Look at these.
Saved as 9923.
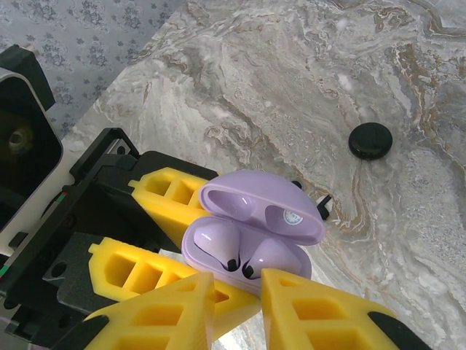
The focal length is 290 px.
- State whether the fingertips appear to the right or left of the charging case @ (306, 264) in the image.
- Left
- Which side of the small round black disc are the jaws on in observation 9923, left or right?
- Left
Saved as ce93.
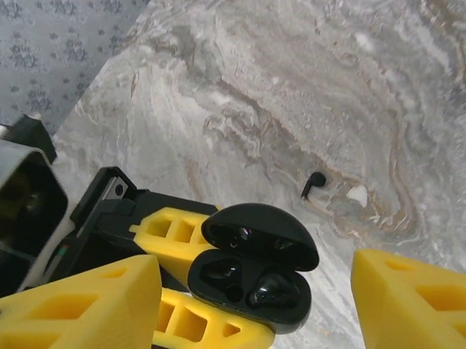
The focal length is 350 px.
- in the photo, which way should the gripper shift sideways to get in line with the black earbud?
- Right
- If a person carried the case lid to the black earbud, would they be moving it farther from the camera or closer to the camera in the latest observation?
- Farther
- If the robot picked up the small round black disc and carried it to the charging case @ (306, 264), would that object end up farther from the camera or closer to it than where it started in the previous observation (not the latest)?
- Closer
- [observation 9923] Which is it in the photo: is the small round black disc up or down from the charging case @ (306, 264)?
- Up
